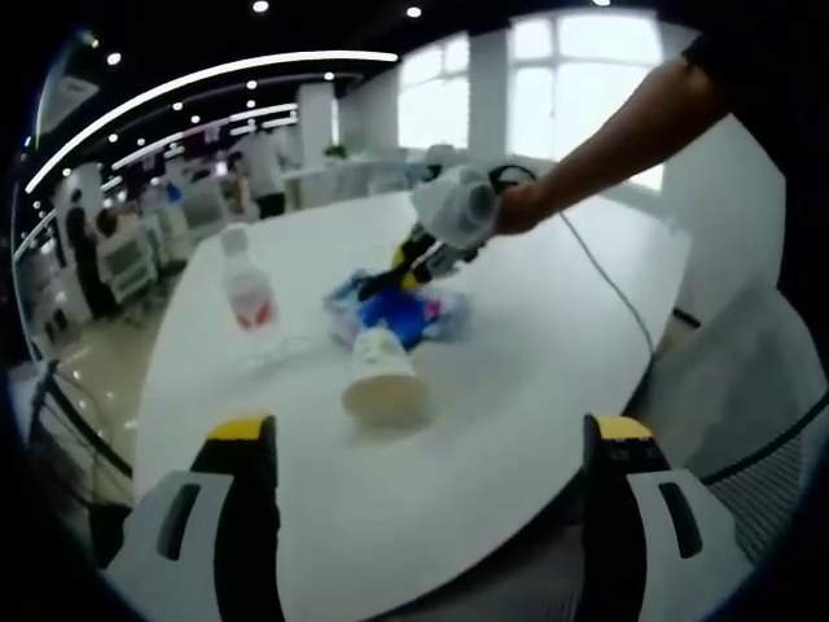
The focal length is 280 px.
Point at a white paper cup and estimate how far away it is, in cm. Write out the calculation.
Pixel: (384, 394)
Endpoints: (351, 369), (424, 385)
Span in the image = √((424 - 351)² + (385 - 369)²) = 75 px
Real span ≈ 6.8 cm
Depth = focal length × real span / span in the image = 280 × 6.8 / 75 = 25.4 cm
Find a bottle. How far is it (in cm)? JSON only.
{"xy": [249, 288], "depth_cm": 25.4}
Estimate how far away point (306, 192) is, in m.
2.728
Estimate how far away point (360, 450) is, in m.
0.225
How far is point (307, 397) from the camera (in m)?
0.274
